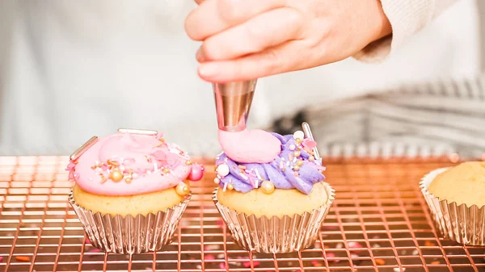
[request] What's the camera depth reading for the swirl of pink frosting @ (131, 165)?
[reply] 51.6 cm
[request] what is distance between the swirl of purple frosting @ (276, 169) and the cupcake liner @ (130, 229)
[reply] 8.8 cm
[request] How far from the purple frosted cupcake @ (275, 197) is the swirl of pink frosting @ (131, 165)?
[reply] 8.2 cm
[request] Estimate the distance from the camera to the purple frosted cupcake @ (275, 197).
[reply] 52.1 cm
